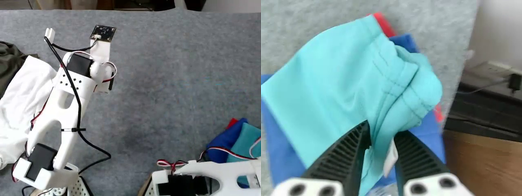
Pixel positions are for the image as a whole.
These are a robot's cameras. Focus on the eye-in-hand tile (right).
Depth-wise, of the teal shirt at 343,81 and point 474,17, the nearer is the teal shirt at 343,81.
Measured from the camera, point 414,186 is 3 inches away.
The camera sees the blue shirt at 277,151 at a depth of 8 inches.
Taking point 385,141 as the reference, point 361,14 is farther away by 4 inches.
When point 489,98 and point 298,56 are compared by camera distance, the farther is point 489,98.
